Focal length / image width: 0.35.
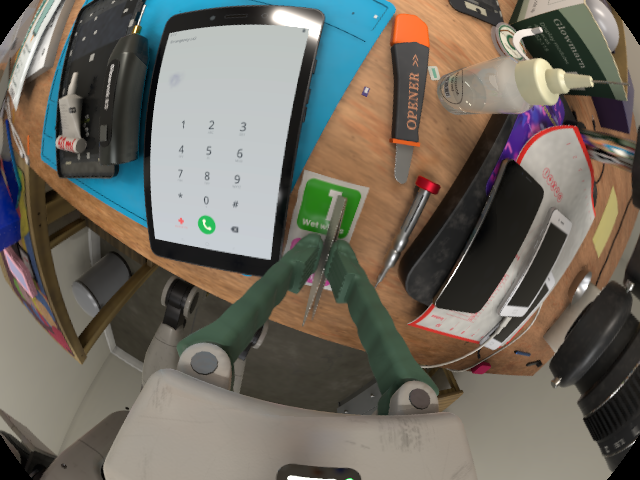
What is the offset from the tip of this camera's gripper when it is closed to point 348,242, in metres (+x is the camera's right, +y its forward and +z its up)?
(0.020, 0.002, 0.009)

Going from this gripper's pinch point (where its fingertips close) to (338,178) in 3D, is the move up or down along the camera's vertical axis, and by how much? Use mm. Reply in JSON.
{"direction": "up", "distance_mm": 56}

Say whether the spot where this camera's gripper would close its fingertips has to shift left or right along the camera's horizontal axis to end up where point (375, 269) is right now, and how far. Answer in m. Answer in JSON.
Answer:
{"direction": "right", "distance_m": 0.045}

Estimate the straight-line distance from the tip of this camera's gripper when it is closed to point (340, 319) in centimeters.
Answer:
8.2

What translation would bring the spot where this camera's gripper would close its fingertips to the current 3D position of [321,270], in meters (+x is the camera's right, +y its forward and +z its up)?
(-0.002, 0.000, -0.013)

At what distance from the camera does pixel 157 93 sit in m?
0.111

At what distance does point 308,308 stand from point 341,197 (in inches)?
3.89

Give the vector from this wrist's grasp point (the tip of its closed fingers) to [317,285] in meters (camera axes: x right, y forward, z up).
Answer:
(-0.005, 0.004, -0.026)

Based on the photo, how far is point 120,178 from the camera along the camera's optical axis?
0.466ft

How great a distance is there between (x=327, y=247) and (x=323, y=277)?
0.101 feet

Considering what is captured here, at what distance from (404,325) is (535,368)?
704 mm

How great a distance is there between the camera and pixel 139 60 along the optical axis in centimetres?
8.7

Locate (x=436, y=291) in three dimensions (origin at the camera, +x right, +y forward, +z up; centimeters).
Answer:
(10.2, 17.6, -4.5)

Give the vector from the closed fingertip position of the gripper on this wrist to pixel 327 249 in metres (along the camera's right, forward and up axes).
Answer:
(0.002, -0.006, 0.004)

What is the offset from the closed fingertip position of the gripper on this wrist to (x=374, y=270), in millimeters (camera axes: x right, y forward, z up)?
(45, 16, -15)

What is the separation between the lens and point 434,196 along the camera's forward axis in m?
0.165

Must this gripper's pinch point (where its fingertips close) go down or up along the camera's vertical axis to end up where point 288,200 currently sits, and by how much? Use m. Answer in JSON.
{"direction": "up", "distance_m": 0.039}

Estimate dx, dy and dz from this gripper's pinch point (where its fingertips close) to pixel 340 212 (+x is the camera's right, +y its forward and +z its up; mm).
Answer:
(11, -17, 31)

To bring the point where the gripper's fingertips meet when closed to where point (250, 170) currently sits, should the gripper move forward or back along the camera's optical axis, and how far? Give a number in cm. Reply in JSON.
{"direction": "back", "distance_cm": 3.3}

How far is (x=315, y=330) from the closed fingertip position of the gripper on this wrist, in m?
0.096
